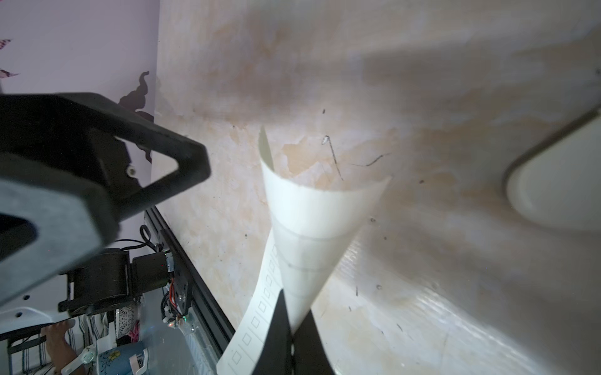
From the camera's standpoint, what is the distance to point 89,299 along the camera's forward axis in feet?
0.998

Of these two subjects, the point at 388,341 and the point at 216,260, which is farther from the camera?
the point at 216,260

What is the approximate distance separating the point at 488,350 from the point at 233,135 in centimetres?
27.1

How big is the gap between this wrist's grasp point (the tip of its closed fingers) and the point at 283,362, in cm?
3.8

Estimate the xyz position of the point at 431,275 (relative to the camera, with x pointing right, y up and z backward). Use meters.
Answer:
(0.075, -0.047, -0.114)

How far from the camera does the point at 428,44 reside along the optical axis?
11.5 cm

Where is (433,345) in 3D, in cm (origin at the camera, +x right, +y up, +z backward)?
(7.5, -8.2, -11.3)

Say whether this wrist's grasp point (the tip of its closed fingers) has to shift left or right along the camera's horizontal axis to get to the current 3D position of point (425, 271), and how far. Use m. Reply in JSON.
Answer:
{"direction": "right", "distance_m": 0.072}

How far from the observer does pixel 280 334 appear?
67 mm

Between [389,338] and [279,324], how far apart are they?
0.098 metres

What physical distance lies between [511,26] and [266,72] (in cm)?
18.1

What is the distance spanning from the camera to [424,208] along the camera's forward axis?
0.116m

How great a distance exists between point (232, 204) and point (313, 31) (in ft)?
0.639

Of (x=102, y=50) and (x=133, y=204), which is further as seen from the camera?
(x=102, y=50)

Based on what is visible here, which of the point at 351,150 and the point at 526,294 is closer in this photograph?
the point at 526,294

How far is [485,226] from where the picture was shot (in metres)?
0.098

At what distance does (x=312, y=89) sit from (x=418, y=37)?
0.078 meters

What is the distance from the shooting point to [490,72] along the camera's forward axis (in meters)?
0.097

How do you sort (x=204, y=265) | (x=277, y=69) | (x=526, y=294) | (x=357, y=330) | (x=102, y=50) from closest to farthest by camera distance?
(x=526, y=294) → (x=357, y=330) → (x=277, y=69) → (x=204, y=265) → (x=102, y=50)

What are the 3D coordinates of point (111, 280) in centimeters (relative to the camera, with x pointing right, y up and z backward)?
(-28.3, -14.4, -32.7)

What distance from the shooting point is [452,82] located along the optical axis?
0.351ft

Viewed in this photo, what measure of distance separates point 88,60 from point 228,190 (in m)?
0.553

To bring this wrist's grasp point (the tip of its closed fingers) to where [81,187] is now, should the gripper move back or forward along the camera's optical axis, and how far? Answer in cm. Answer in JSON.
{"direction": "back", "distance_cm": 4.4}

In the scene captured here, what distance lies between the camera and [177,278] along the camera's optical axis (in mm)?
390

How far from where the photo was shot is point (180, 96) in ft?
1.367

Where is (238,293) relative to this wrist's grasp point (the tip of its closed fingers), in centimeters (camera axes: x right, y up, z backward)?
(-6.7, -7.7, -16.1)

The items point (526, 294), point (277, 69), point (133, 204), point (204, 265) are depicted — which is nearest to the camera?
point (526, 294)
